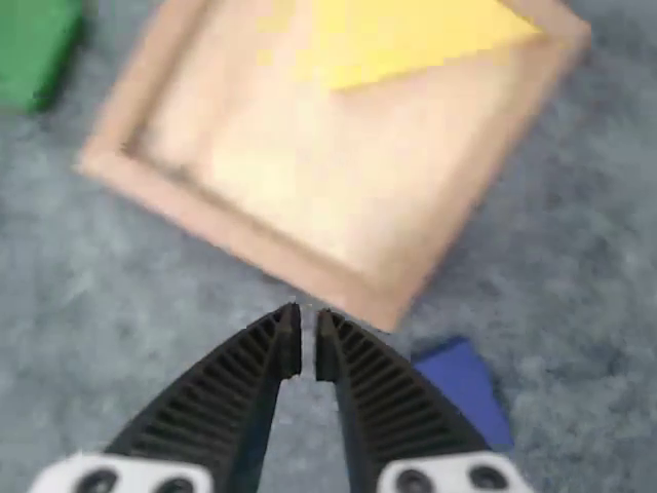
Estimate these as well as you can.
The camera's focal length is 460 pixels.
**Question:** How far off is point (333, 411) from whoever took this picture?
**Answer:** 17.9 cm

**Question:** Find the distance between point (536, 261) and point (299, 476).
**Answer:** 12.2 cm

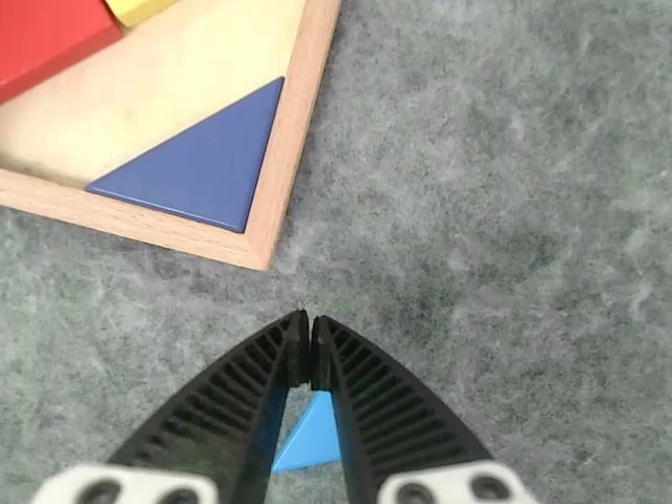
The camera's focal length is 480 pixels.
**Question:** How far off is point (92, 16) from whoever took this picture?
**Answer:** 13.9 cm

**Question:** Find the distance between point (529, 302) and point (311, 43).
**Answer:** 10.8 cm

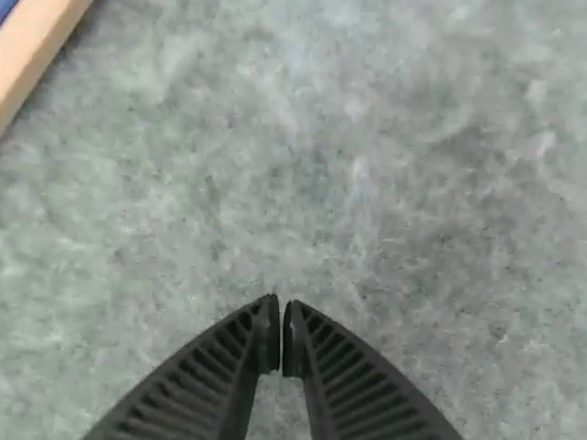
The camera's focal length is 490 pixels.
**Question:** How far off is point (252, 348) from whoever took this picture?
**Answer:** 11.0 cm

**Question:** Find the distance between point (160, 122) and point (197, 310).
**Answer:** 5.1 cm

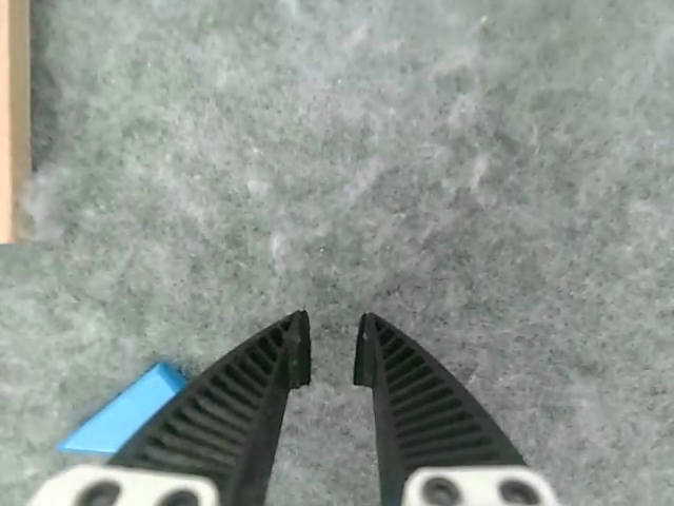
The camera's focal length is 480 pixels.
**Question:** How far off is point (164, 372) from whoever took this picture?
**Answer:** 12.8 cm

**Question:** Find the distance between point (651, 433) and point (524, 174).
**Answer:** 9.0 cm

